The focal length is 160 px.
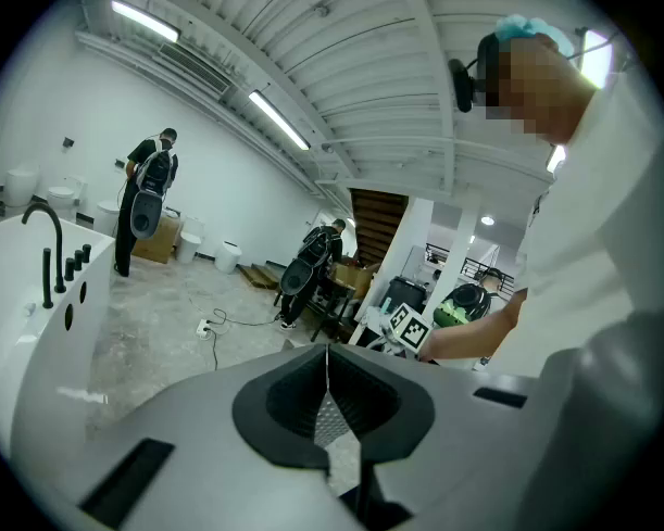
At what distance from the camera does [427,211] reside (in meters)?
3.460

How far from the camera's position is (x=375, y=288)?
2440mm

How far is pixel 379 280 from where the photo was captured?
7.990 feet

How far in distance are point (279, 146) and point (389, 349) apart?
3.913m

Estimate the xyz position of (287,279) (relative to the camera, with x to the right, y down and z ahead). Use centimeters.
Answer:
(-54.6, 17.3, 195.8)

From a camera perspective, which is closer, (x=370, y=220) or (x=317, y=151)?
(x=317, y=151)

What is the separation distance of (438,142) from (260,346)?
9.875 ft

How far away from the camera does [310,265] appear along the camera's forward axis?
1.869m

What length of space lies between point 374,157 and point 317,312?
2637 millimetres

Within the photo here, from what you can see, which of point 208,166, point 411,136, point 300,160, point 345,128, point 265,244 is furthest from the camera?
point 265,244

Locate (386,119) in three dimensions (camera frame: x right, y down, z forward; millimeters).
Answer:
(658, -1737, 1534)

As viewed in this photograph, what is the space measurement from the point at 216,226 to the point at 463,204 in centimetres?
420.9

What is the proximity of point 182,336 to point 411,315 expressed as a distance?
1.590 meters

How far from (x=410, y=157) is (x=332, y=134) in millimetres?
1186

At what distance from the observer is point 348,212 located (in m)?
4.471

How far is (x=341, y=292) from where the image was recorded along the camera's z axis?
243.9cm

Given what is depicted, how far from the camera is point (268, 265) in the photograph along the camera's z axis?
4.087 meters

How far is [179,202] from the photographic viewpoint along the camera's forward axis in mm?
2113

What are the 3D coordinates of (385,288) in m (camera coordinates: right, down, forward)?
(0.926, 0.395, 2.763)

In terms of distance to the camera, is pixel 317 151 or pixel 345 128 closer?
pixel 345 128

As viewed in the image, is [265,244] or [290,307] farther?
[265,244]

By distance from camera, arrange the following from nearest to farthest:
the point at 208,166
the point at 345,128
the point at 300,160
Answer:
the point at 345,128 < the point at 208,166 < the point at 300,160

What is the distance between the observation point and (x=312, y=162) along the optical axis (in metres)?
3.139
